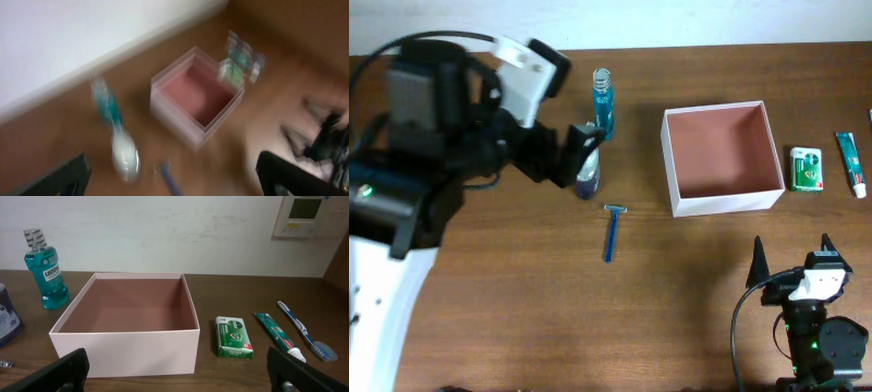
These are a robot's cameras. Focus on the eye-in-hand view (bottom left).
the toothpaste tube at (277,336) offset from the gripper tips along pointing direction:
20 cm
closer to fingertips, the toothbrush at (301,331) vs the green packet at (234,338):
the green packet
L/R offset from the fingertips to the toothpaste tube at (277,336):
20 cm right
